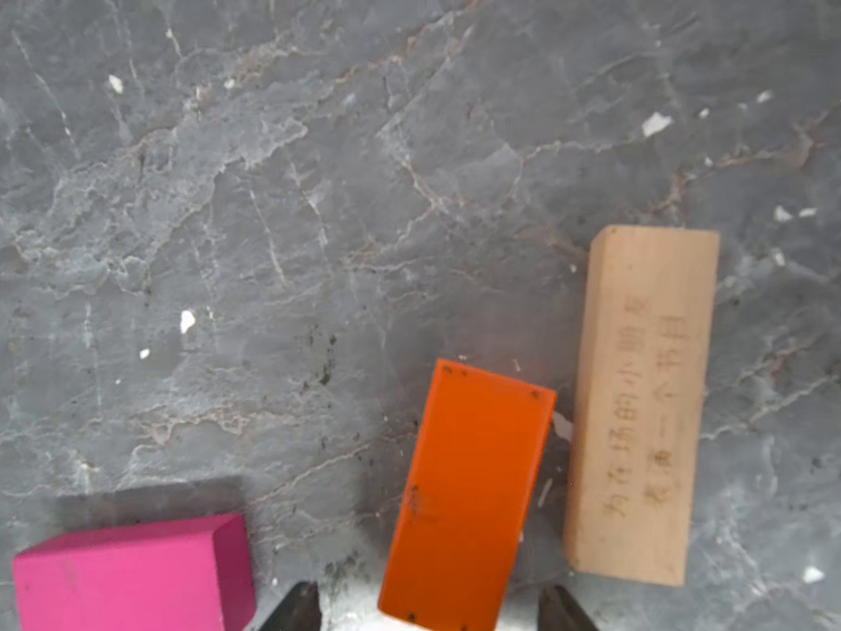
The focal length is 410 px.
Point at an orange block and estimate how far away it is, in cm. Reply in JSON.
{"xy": [466, 504], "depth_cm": 9.2}
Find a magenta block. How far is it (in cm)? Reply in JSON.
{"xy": [132, 586], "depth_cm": 10.7}
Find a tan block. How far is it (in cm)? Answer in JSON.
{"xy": [640, 407], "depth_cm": 9.3}
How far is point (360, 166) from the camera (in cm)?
11.4
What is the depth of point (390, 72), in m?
0.112
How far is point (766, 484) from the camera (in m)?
0.104
